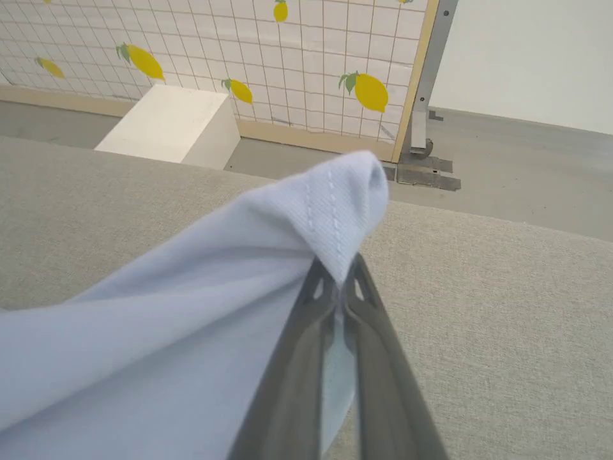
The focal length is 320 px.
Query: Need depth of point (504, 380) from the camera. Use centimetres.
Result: Roughly 24.0 centimetres.
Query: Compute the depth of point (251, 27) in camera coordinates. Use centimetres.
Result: It's roughly 68.5 centimetres from the lens.
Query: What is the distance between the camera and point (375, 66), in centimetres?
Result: Roughly 67.9 centimetres.
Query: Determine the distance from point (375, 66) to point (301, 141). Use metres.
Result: Just about 0.307 metres.
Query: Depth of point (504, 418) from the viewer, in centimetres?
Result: It's about 22.5 centimetres away.
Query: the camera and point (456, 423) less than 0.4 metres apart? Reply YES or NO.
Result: YES
